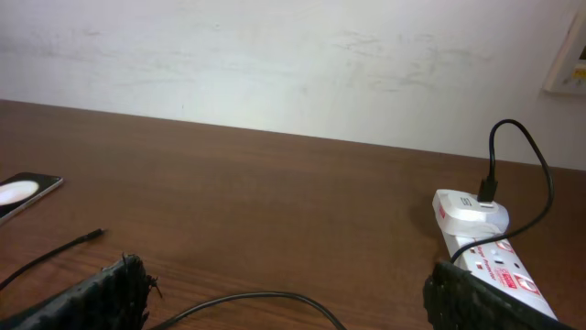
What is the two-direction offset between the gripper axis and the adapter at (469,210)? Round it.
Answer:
21 centimeters to the right, then 13 centimeters down.
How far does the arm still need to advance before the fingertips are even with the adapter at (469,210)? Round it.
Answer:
Approximately 23 centimeters.
